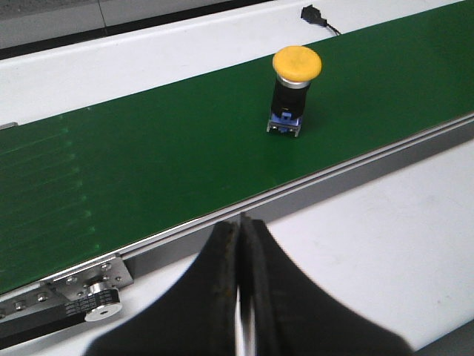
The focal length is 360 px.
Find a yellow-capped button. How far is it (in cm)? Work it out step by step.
Position in the image: (297, 63)
Endpoints: (272, 64), (321, 64)
Size in the image = 321 − 272 = 49 px
Actual size ≈ 3.6 cm
Distance = focal length × actual size ÷ size in the image = 360 × 3.6 ÷ 49 = 26.4 cm
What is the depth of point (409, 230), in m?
0.363
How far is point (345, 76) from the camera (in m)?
0.379
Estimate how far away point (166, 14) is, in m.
0.524
